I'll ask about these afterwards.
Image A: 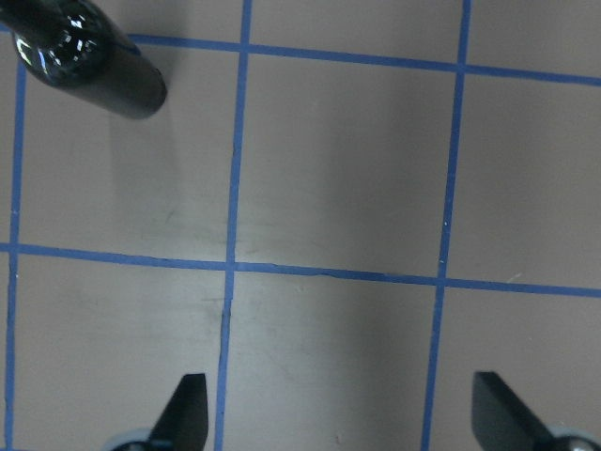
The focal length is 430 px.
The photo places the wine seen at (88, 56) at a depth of 31.5 centimeters.
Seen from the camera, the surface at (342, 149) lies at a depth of 48.5 centimeters.
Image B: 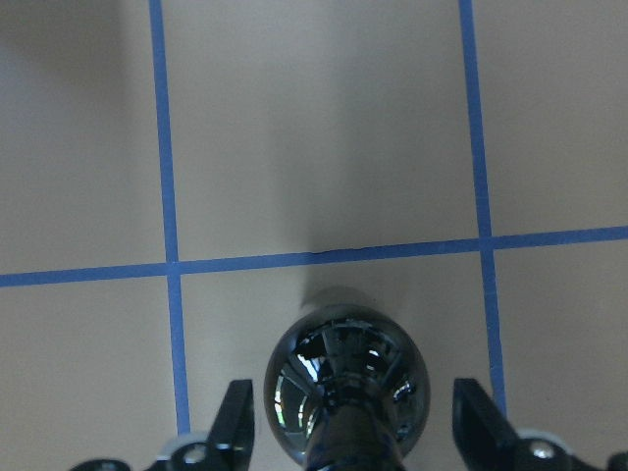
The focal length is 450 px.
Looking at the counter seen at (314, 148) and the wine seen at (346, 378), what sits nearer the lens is the wine.
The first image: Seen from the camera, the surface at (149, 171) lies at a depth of 48.1 centimeters.
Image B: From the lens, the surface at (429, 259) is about 34.5 centimeters away.
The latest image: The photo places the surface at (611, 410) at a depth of 33.8 centimeters.
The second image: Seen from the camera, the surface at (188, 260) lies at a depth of 35.2 centimeters.
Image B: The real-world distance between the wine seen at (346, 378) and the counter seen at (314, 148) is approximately 20.7 centimeters.
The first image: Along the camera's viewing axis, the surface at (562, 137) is 49.0 centimeters out.
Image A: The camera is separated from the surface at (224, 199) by 48.5 centimeters.
